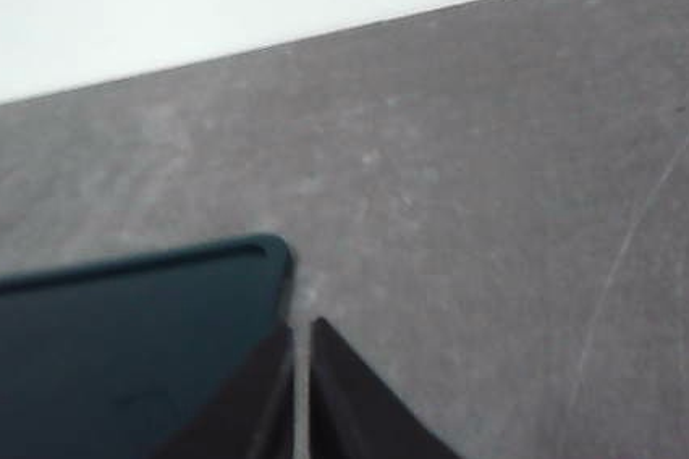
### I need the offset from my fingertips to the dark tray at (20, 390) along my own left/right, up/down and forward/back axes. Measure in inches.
5.3 left, then 6.2 down, then 7.5 forward

